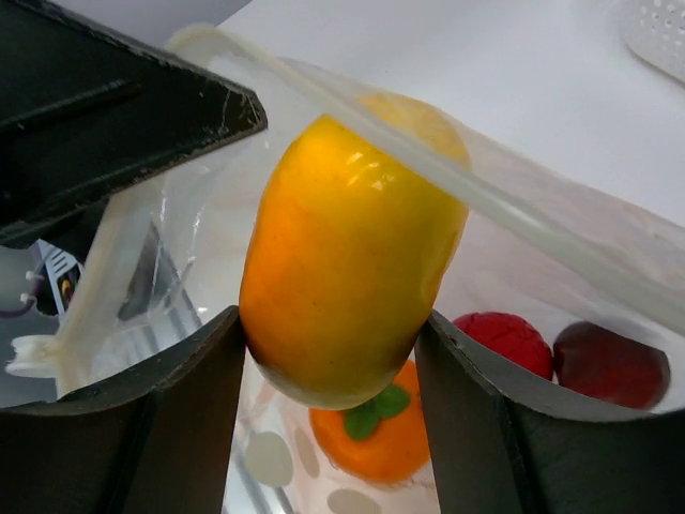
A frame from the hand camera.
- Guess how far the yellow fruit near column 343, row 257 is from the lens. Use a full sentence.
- Seen from the camera, the yellow fruit near column 343, row 257 lies at a depth of 0.099 metres.
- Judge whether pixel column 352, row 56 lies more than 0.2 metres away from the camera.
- yes
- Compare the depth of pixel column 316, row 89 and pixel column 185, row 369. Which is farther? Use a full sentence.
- Of pixel column 316, row 89 and pixel column 185, row 369, the one with the larger depth is pixel column 316, row 89.
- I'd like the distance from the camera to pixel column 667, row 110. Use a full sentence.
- Pixel column 667, row 110 is at a depth of 0.338 metres.
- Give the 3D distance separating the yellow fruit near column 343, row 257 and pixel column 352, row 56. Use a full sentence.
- The segment joining the yellow fruit near column 343, row 257 and pixel column 352, row 56 has a length of 0.440 metres.
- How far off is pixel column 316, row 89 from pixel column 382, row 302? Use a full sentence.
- Pixel column 382, row 302 and pixel column 316, row 89 sit about 0.402 metres from each other.
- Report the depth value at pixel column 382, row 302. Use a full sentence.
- Pixel column 382, row 302 lies at roughly 0.106 metres from the camera.
